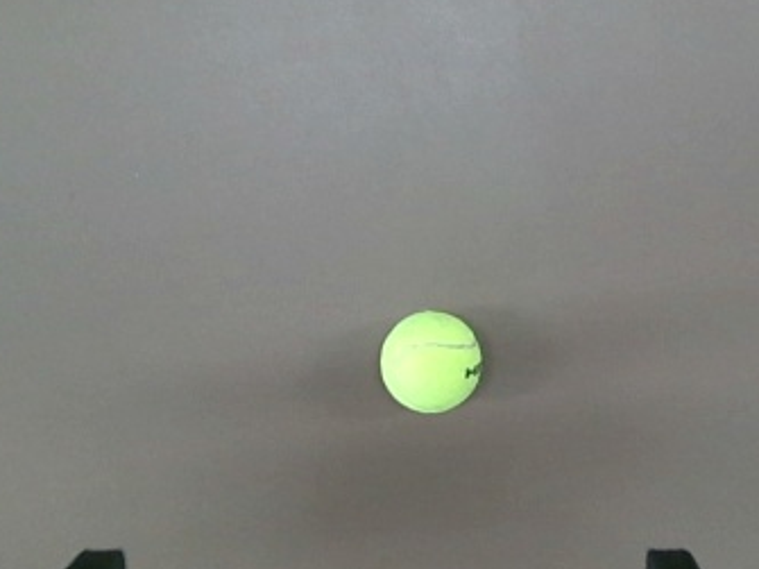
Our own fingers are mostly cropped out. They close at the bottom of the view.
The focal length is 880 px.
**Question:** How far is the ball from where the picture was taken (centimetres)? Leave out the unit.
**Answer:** 55.3

